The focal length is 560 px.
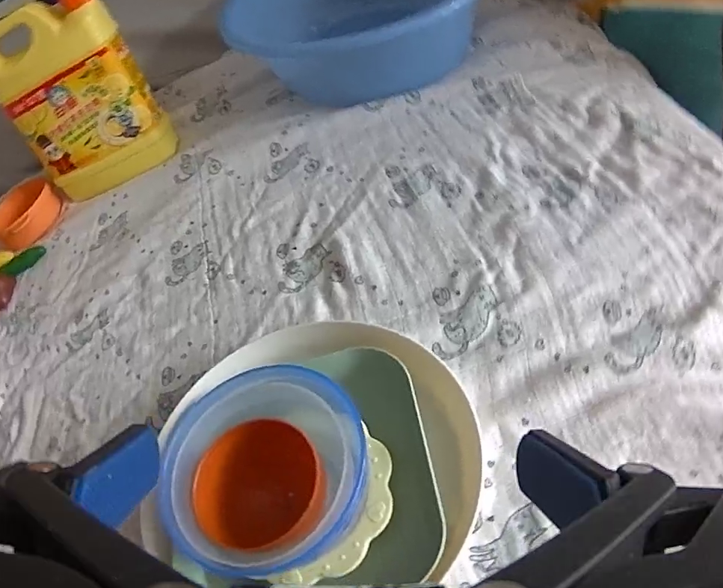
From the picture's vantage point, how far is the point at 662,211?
0.319 m

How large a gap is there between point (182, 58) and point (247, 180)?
255 mm

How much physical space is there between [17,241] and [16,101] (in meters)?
0.156

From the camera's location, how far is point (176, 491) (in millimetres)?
245

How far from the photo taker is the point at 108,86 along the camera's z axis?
477 mm

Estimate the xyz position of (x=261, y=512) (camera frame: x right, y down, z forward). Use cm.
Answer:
(-4.4, 9.8, 23.5)

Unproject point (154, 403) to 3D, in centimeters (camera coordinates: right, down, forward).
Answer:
(-13.7, 7.3, 34.7)

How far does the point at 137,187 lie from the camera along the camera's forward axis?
522 mm

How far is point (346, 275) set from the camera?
36.7cm

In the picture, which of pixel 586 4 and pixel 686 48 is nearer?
pixel 686 48

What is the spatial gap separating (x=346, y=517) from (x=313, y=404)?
0.182ft

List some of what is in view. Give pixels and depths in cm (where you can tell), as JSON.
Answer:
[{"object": "clear blue-rimmed plastic bowl", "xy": [267, 472]}, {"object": "green square plate", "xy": [409, 442], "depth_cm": 26.1}, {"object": "pale yellow scalloped dish", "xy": [375, 524], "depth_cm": 24.1}, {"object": "round cream plate", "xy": [454, 412], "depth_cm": 26.2}]

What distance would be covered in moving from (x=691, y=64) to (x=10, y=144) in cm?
83.1

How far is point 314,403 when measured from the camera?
0.248 metres

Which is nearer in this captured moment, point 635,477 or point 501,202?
point 635,477

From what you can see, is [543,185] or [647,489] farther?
[543,185]

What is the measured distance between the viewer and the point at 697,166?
1.090 ft

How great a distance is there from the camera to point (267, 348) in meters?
0.325
